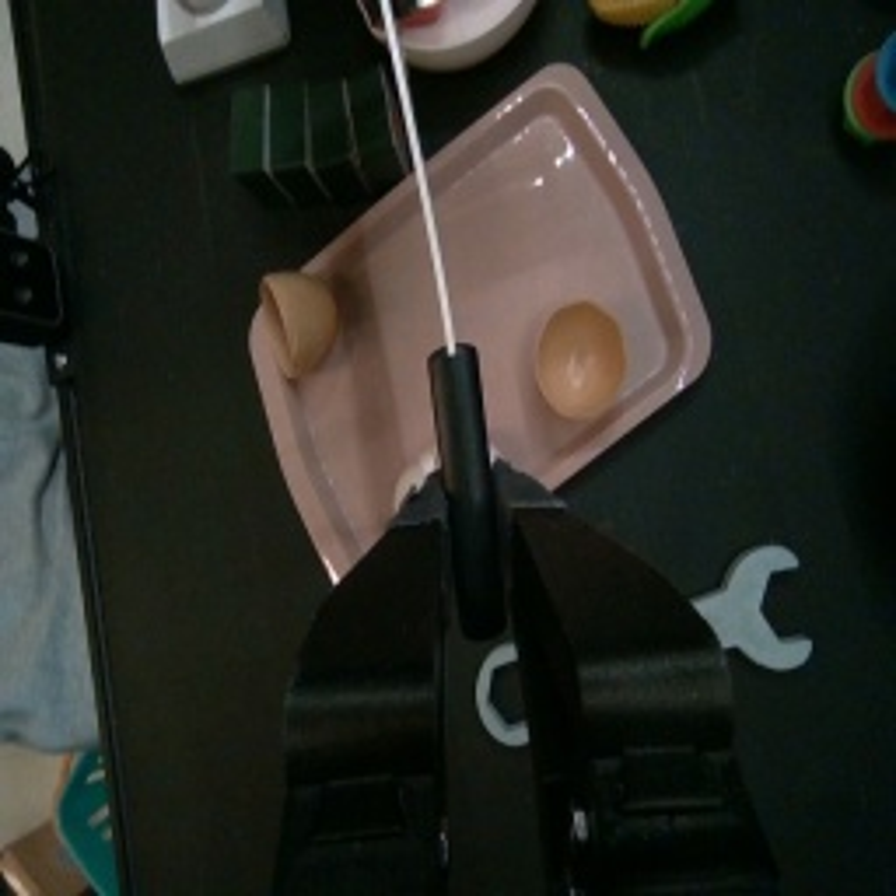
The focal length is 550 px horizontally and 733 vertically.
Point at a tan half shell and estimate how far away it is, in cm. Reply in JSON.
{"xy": [295, 320], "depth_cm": 27.5}
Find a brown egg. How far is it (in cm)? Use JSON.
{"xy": [582, 355], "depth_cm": 25.8}
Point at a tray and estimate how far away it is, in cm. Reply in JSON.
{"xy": [631, 211], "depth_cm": 28.1}
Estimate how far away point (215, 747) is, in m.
0.30
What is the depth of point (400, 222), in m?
0.30
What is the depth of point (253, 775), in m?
0.30
